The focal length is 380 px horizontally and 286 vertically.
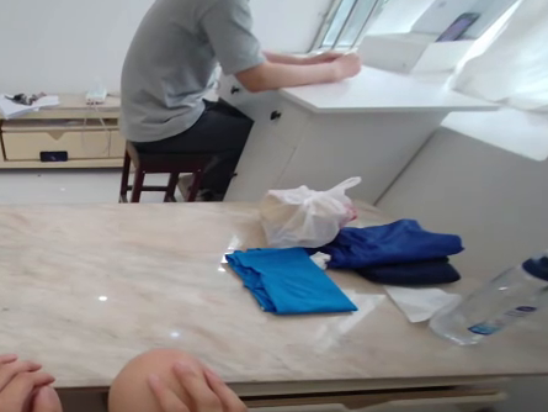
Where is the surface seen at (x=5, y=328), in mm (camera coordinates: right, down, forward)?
(-407, 245, 503)

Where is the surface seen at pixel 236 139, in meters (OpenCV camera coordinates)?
(-0.137, -0.307, 1.586)

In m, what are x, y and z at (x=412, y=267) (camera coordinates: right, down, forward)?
(0.268, 0.178, 0.994)

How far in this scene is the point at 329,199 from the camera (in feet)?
3.202

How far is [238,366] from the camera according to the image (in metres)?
0.590

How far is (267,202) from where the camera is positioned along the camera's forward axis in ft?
3.173

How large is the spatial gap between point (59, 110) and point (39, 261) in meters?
1.579

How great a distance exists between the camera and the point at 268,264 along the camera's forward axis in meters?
0.874

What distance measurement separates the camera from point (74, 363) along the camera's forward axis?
0.486 m

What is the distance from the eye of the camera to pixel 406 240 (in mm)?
1035

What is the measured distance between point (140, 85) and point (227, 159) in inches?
18.80

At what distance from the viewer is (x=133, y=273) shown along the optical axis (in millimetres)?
762

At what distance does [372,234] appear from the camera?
3.430ft

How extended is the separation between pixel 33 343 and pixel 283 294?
484mm

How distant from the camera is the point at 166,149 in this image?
144.6 cm
